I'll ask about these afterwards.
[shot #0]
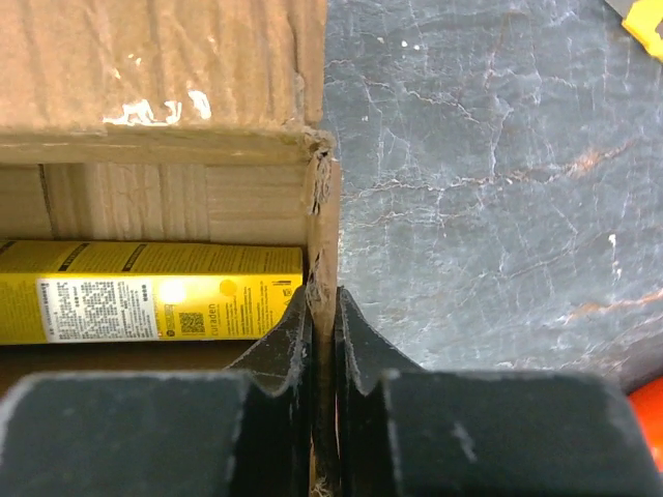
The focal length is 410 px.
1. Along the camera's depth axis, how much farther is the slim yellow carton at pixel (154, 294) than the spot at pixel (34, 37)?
Relative to the camera, the slim yellow carton at pixel (154, 294) is deeper than the spot at pixel (34, 37) by 108 millimeters.
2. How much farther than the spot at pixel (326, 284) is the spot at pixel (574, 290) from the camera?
How much farther the spot at pixel (574, 290) is than the spot at pixel (326, 284) from the camera: 163 millimeters.
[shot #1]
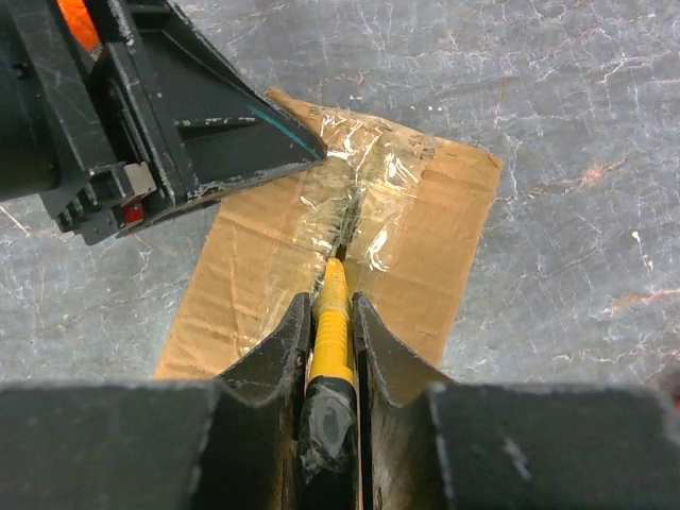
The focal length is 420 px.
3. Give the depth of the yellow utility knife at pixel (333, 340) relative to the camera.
Looking through the camera, the yellow utility knife at pixel (333, 340) is about 108 millimeters away.
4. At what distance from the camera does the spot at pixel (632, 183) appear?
From the look of it, the spot at pixel (632, 183) is 315 millimeters from the camera.
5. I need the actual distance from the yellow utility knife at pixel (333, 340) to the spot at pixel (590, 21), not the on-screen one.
From the yellow utility knife at pixel (333, 340) to the spot at pixel (590, 21) it is 350 millimeters.
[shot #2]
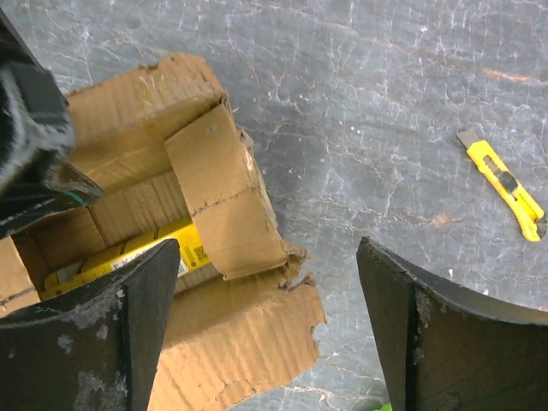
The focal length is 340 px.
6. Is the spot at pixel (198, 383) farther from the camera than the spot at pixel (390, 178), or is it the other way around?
Of the pair the spot at pixel (198, 383) and the spot at pixel (390, 178), the one farther out is the spot at pixel (390, 178).
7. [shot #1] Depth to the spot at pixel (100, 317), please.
The distance between the lens and the spot at pixel (100, 317) is 319 millimeters.
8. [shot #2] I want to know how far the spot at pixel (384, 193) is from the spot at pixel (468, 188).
Taking depth into account, the spot at pixel (384, 193) and the spot at pixel (468, 188) are 97 millimeters apart.
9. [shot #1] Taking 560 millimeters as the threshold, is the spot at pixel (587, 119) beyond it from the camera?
no
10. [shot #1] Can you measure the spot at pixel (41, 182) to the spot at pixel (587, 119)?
In the real scene, the spot at pixel (41, 182) and the spot at pixel (587, 119) are separated by 350 millimeters, point to point.
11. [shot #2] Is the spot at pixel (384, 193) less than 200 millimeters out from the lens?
no
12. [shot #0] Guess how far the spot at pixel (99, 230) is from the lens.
The camera sees the spot at pixel (99, 230) at a depth of 216 millimeters.
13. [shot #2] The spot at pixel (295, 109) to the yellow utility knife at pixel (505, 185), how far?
Taking depth into account, the spot at pixel (295, 109) and the yellow utility knife at pixel (505, 185) are 233 millimeters apart.
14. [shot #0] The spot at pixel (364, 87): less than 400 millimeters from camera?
yes
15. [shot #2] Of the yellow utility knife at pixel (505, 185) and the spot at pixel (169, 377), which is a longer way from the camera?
Checking the yellow utility knife at pixel (505, 185) against the spot at pixel (169, 377), the farther from the camera turns out to be the yellow utility knife at pixel (505, 185).
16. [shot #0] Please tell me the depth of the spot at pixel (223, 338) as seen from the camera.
The camera sees the spot at pixel (223, 338) at a depth of 205 millimeters.
